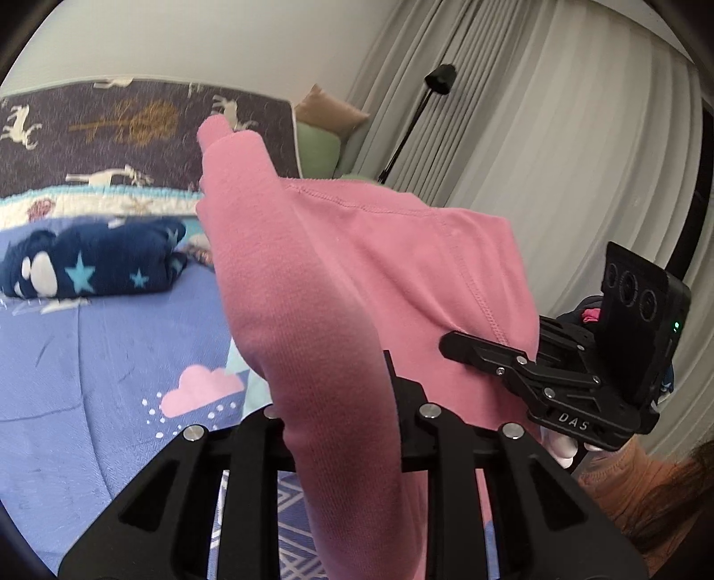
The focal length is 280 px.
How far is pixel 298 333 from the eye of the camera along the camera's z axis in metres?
0.06

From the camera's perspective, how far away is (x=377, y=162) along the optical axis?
143.2cm

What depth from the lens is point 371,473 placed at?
0.06 metres

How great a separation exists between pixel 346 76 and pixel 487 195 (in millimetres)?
1131

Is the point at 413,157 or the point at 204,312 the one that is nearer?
the point at 204,312

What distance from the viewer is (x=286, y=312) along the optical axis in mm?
62

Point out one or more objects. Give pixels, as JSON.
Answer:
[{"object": "lilac bedspread", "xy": [89, 379]}, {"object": "pink garment", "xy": [357, 277]}]

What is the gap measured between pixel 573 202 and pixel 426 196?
0.72m

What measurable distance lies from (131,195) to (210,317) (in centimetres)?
57.7

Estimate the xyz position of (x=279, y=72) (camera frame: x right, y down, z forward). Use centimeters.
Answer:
(-38.0, -111.3, 104.5)

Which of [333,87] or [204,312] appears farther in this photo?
[333,87]

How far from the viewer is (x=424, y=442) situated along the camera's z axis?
0.236 feet

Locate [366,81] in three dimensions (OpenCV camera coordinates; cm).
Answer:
(8.0, -128.8, 135.3)

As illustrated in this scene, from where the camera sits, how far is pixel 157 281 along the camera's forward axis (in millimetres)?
298

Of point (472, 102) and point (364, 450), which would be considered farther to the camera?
point (472, 102)

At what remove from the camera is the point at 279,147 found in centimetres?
110.2

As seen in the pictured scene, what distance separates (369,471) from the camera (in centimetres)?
6.2

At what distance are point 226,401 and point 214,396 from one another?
0.01 metres
